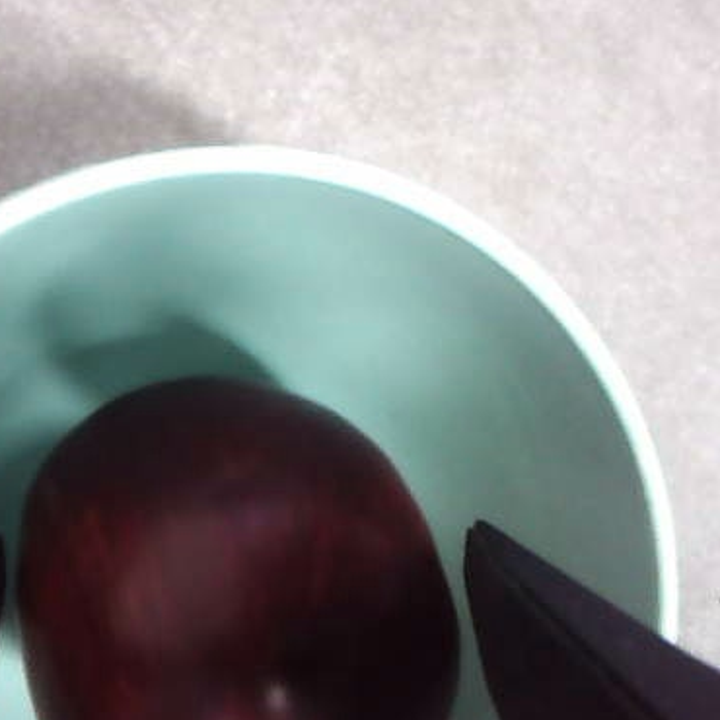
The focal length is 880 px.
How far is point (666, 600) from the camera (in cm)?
12.2
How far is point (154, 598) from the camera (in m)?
0.09
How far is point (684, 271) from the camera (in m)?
0.19
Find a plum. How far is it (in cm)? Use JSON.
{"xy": [234, 602], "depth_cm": 9.2}
